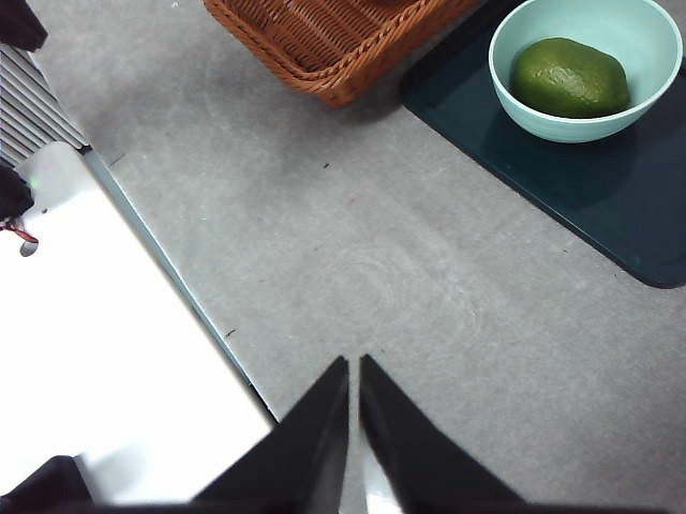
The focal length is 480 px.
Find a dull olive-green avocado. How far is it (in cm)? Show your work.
Pixel: (568, 78)
Edges: (513, 70), (627, 86)
Span in pixels = sqrt((627 - 513)^2 + (86 - 70)^2) = 115 px
True span: about 7.6 cm
Depth = focal length * true span / span in pixels = 480 * 7.6 / 115 = 31.7 cm
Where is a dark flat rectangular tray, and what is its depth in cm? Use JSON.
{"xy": [600, 192], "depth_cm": 34.0}
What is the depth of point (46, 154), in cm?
49.1
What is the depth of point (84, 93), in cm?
51.4
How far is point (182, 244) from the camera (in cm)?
40.9
